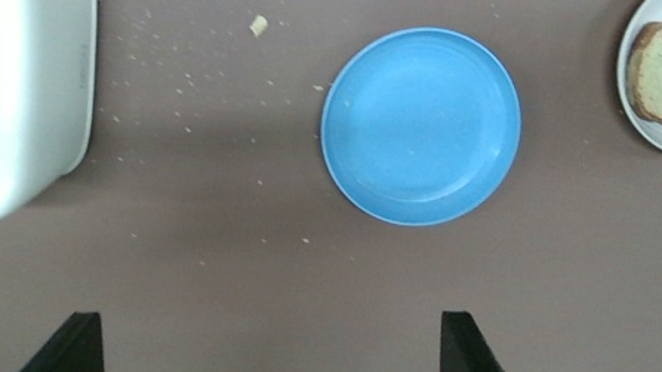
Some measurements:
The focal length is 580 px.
Would a 0.6 meters advance of the TCP along its approach vector fall short of the toaster at pixel <22, 64>?
=> Nope.
In the wrist view, how should the gripper be shifted to sit in line with the toaster at pixel <22, 64>?
=> Left: 0.188 meters; up: 0.071 meters.
What would it take, sideways and vertically, for the arm to point at the blue plate at pixel <419, 125>?
=> Right: 0.120 meters; up: 0.008 meters.
What is the remaining forward travel for the fingers to reach the blue plate at pixel <419, 125>?
=> Around 0.418 meters.
